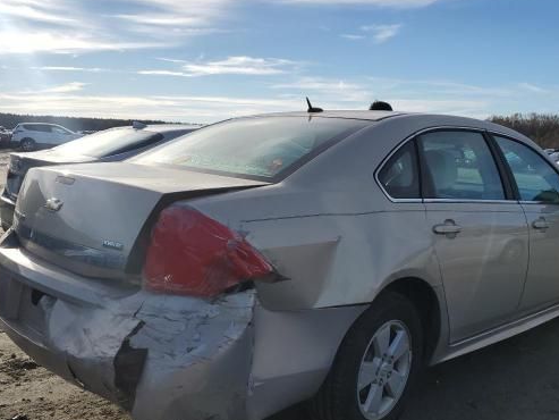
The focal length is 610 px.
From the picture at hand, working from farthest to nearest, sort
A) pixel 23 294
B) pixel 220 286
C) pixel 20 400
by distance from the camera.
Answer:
pixel 20 400, pixel 23 294, pixel 220 286

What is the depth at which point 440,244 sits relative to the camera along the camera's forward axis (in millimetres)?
3238

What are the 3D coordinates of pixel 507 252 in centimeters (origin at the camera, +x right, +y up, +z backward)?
(141, -26, -373)

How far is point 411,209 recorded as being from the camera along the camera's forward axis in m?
3.15

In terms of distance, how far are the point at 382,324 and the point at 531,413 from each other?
4.11 ft

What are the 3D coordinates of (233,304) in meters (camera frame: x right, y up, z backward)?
(-0.18, -0.37, -2.40)

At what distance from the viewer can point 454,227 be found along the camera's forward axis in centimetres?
335

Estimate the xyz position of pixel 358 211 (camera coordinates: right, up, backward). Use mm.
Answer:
(377, -8, -2884)

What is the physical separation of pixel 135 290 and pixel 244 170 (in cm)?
88

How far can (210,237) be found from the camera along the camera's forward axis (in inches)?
94.9

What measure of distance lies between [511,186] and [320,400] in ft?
6.85

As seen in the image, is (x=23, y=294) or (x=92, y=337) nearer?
(x=92, y=337)

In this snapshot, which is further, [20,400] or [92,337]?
[20,400]

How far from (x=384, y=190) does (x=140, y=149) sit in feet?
16.2

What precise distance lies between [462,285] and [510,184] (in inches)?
39.7

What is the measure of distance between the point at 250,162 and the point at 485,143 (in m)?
1.74

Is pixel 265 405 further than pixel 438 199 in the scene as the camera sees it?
No

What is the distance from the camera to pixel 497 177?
3961 mm

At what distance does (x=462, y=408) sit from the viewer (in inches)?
139

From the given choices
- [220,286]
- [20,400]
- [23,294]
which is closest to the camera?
[220,286]

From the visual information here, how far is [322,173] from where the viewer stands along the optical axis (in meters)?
2.91

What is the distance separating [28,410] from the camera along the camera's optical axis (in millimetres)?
3354

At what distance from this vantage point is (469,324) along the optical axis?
3.57 metres
